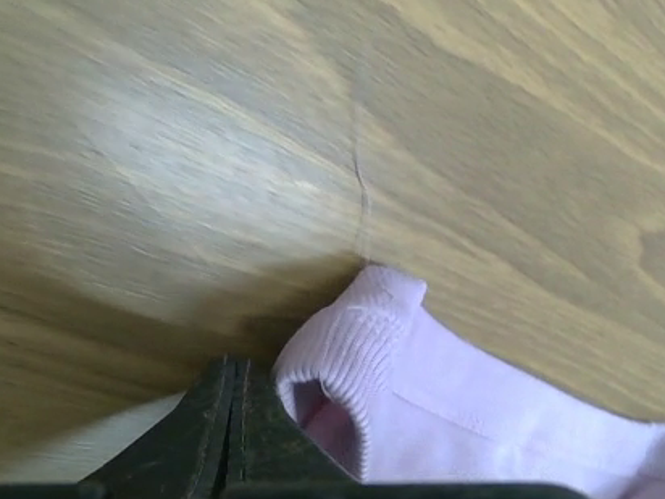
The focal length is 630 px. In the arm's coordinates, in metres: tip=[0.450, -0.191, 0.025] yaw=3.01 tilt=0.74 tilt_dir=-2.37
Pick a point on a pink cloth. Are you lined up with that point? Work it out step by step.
Pink cloth: pixel (407, 402)
Spot straight below the gripper: (227, 363)
Gap right in the picture ≈ 0.058 m
Gap up in the picture ≈ -0.026 m
Picture right, in the arm's axes = (cos(yaw), sin(yaw)) = (cos(3.01), sin(3.01)) = (-0.991, 0.131)
Picture up, in the arm's axes = (-sin(yaw), cos(yaw)) = (-0.131, -0.991)
Move = gap right * picture right + gap up * picture up = 0.058 * (-0.991, 0.131) + (-0.026) * (-0.131, -0.991) = (-0.054, 0.033) m
Goal = tip + move = (0.450, -0.191) + (-0.054, 0.033) = (0.396, -0.158) m
Distance to move = sqrt((-0.054)^2 + 0.033^2) = 0.063 m
Lined up (within 0.02 m)? 0.063 >= 0.02, so no
